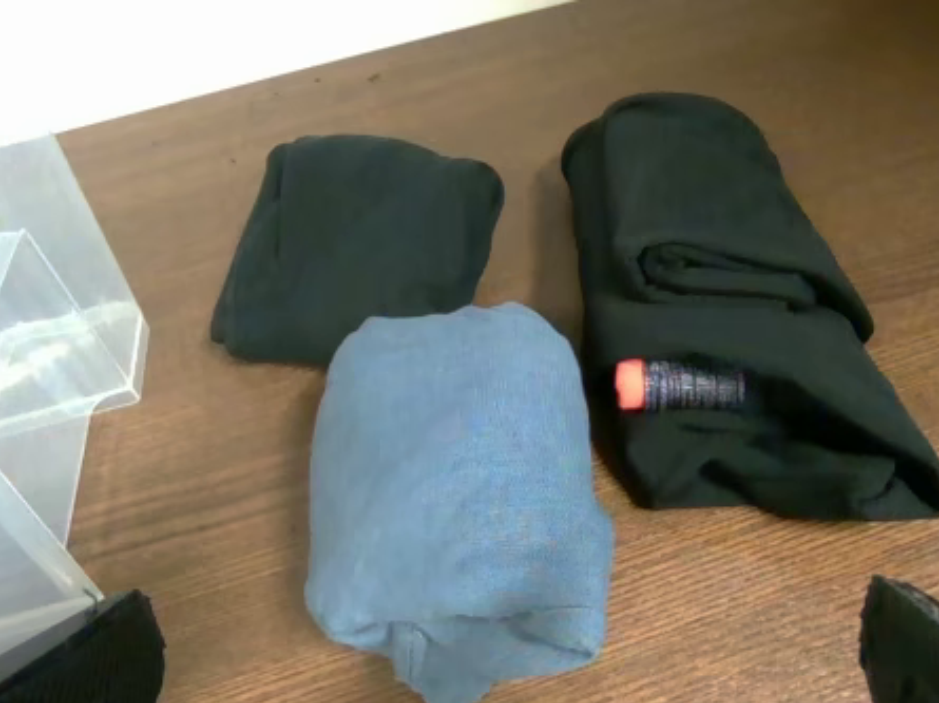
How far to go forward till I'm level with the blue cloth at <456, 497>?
88 mm
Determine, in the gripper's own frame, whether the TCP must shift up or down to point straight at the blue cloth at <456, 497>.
down
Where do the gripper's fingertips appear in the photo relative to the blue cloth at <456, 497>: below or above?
below
